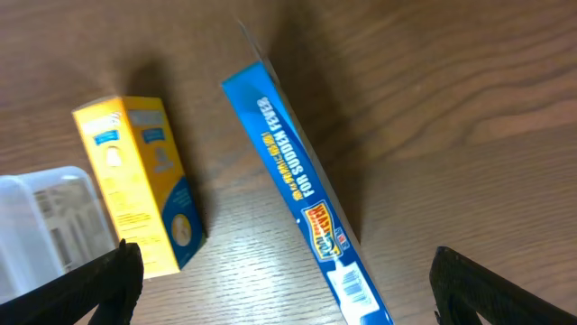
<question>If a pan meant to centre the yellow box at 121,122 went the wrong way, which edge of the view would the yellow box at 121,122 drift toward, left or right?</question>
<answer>Left.</answer>
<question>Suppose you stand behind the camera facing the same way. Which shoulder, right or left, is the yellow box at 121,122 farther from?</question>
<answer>Right.</answer>
